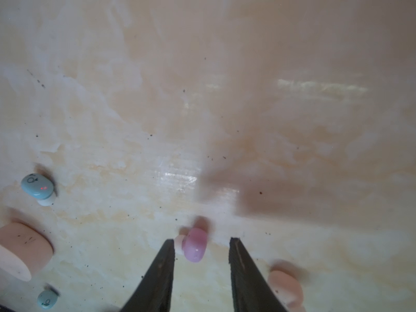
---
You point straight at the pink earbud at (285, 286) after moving 5.2 cm right and 3.0 cm down.
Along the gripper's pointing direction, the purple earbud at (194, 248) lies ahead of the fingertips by 1.1 cm.
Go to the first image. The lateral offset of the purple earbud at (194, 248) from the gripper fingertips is 0.4 cm left.
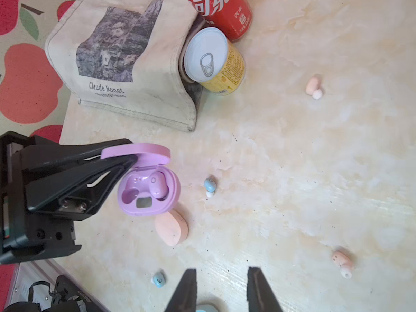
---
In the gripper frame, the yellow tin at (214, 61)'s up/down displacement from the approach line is 4.6 cm up.
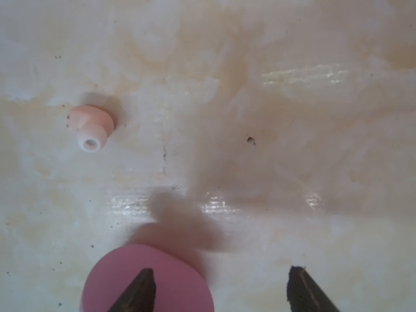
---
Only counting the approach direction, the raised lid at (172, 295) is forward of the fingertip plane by 0.9 cm.
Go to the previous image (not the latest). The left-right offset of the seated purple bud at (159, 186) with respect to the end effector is 5.0 cm left.
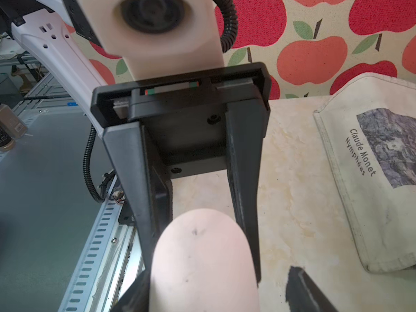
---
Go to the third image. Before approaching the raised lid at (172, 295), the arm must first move 2.3 cm left and 2.2 cm down.
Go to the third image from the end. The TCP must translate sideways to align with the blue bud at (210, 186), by 1.7 cm left.
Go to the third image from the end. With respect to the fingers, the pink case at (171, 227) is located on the left.
